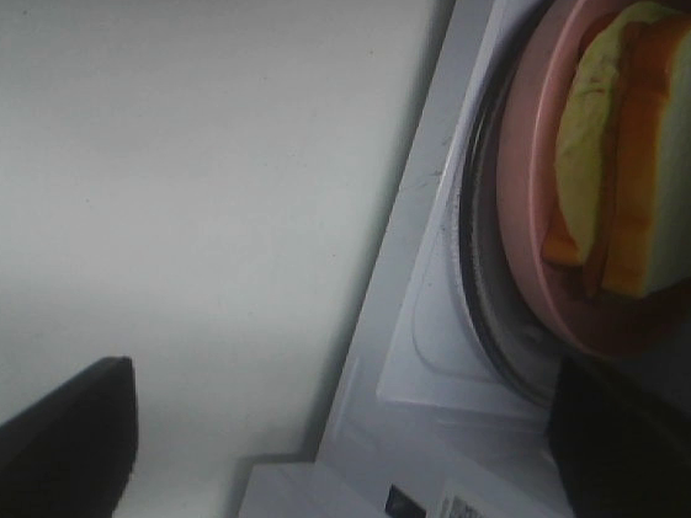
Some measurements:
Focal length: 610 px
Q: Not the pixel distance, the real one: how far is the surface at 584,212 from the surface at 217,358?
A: The distance is about 0.189 meters.
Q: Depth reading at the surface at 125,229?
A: It's about 0.254 meters away.
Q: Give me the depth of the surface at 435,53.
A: Approximately 0.329 meters.
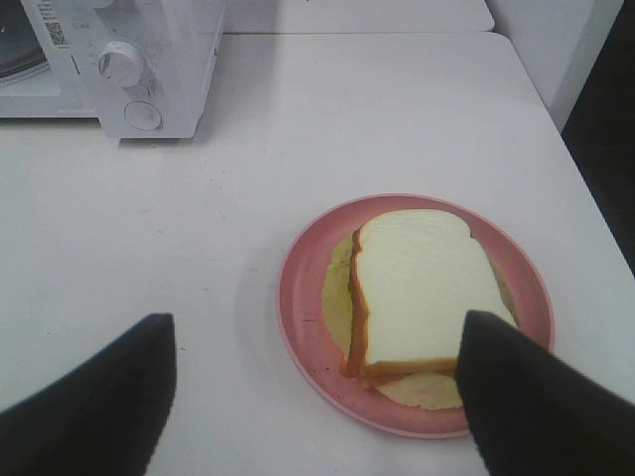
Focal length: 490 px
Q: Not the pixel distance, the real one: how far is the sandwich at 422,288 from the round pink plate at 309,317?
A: The distance is about 0.094 meters.
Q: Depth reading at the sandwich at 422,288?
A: It's about 0.358 meters away.
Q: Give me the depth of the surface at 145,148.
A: Approximately 0.542 meters.
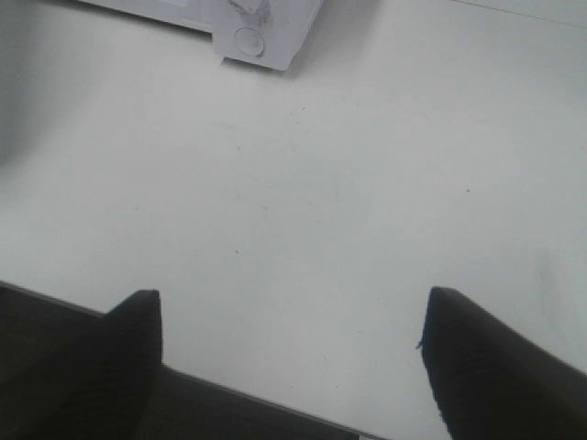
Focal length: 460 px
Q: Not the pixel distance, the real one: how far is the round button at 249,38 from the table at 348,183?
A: The distance is about 0.202 meters.
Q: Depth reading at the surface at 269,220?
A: It's about 0.443 meters away.
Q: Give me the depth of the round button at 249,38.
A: Approximately 0.518 meters.
